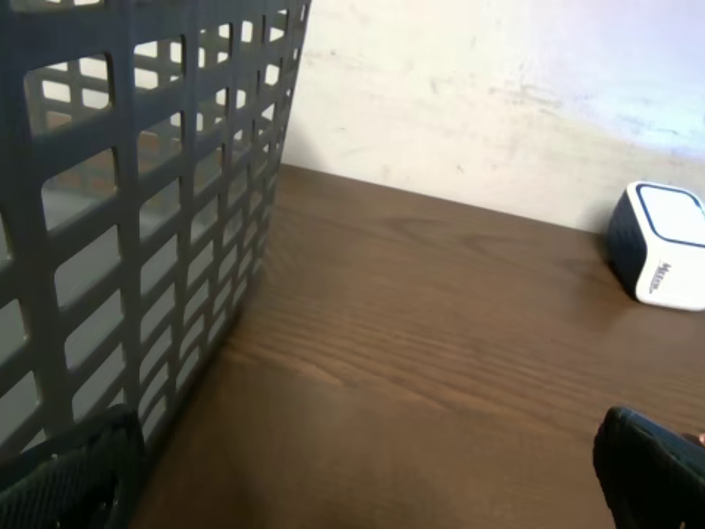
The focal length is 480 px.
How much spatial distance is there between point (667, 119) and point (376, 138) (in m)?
0.329

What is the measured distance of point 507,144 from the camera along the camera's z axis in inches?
22.26

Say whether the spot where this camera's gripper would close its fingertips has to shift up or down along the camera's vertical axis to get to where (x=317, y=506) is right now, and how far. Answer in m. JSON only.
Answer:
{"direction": "down", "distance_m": 0.095}

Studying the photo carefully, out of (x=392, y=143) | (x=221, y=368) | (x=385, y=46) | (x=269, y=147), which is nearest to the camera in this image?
(x=269, y=147)

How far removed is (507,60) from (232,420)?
18.24 inches

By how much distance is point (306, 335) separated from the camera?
0.361 metres

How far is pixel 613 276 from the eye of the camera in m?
0.509

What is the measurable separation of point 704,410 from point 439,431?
22.0cm

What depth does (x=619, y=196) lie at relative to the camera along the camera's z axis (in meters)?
0.568

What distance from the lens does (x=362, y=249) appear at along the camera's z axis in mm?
479

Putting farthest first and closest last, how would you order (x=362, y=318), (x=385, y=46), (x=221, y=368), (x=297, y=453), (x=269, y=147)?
(x=385, y=46) → (x=362, y=318) → (x=221, y=368) → (x=297, y=453) → (x=269, y=147)

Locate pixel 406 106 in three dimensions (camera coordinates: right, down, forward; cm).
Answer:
(6.4, -18.9, 56.9)

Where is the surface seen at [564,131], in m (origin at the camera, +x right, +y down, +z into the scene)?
(0.246, -0.154, 0.544)

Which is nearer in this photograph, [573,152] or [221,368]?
[221,368]

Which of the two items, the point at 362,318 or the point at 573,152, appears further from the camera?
the point at 573,152

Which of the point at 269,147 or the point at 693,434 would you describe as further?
the point at 693,434

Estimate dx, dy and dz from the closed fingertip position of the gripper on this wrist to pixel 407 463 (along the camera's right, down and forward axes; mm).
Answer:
(31, 85, 188)

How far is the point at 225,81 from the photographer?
16.5 centimetres

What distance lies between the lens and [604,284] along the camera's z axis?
1.622 feet

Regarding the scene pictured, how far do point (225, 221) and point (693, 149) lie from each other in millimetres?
552

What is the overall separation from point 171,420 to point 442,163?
446 millimetres

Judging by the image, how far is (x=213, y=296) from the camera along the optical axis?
0.237 meters

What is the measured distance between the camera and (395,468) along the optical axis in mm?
279

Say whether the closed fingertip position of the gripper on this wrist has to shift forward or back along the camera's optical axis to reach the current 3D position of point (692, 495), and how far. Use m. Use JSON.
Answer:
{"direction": "back", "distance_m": 0.027}

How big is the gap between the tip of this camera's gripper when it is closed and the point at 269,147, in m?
0.189

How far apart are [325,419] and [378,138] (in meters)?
0.393

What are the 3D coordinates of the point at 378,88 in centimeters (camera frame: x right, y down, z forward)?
(3.1, -20.8, 56.6)
